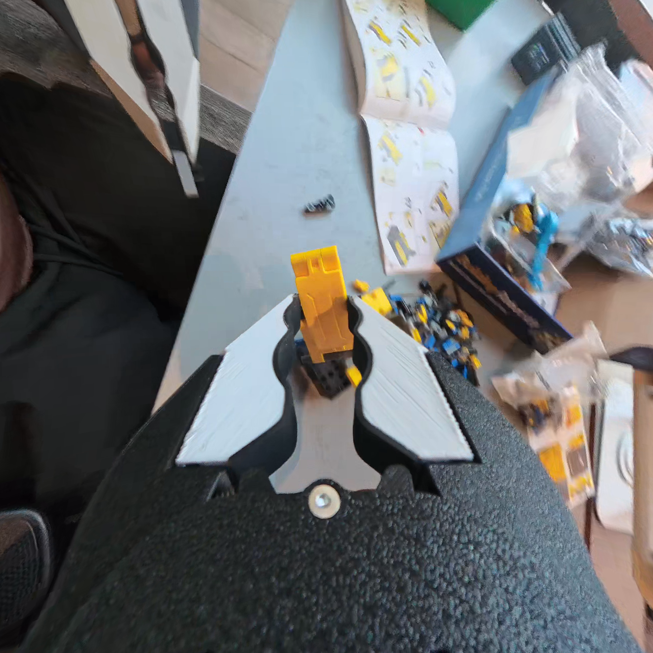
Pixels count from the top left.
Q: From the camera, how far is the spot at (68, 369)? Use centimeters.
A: Roughly 21.7 cm.
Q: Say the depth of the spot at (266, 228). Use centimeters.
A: Depth: 25.7 cm.
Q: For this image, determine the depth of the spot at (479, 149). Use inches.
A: About 14.9 in from the camera.
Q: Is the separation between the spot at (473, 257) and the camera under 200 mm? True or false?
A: False
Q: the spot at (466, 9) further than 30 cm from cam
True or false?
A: True
